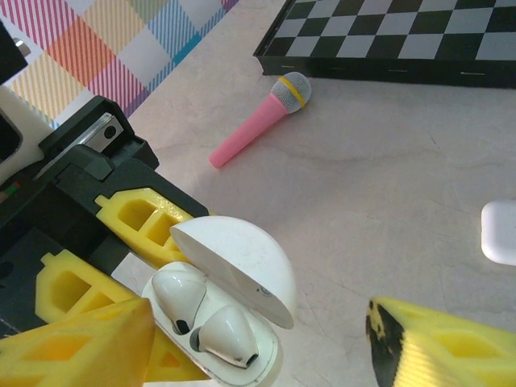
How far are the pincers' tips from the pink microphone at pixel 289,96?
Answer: About 14.8 in.
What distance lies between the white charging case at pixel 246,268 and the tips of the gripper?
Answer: Distance is 0.8 in.
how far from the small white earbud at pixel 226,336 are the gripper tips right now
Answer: About 0.6 in straight-line.
